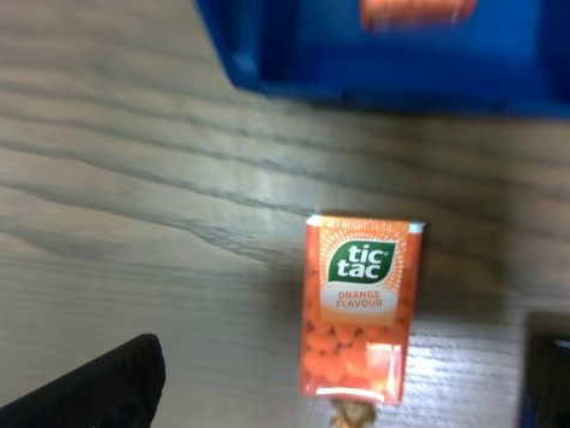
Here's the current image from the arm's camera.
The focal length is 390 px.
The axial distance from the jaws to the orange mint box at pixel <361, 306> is 0.039 metres.
